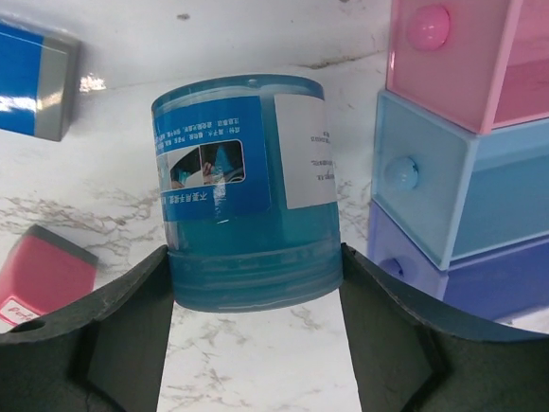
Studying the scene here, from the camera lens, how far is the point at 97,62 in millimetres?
167

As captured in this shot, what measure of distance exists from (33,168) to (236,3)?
0.130 meters

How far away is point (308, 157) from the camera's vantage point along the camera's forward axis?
0.116 metres

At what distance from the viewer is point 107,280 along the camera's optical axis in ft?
0.762

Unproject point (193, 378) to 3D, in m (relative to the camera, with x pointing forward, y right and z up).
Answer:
(0.307, -0.068, -0.144)

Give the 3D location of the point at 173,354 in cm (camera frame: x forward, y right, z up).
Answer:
(28.5, -7.8, -11.5)

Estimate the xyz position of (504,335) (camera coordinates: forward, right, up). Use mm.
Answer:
(64, 39, -22)

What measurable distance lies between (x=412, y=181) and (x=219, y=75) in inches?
4.53

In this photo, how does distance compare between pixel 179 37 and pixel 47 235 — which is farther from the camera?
pixel 47 235

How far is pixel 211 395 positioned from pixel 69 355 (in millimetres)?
300

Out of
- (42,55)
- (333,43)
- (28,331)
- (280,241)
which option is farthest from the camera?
(333,43)

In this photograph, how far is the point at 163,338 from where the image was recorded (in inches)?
4.77

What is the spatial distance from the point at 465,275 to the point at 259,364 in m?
0.185

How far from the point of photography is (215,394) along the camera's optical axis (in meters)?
0.327

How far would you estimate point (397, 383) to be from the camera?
8.4 cm

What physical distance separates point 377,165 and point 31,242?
8.08 inches

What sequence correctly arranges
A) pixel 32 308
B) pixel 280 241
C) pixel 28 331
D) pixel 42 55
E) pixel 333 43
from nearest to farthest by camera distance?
pixel 28 331 → pixel 280 241 → pixel 42 55 → pixel 32 308 → pixel 333 43

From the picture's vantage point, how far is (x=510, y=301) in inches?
10.28

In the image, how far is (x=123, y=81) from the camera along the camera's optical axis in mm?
175

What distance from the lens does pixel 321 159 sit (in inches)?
4.75

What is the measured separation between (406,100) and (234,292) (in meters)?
0.144

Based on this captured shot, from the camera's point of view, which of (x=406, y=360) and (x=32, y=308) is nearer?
(x=406, y=360)

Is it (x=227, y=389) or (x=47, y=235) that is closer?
(x=47, y=235)
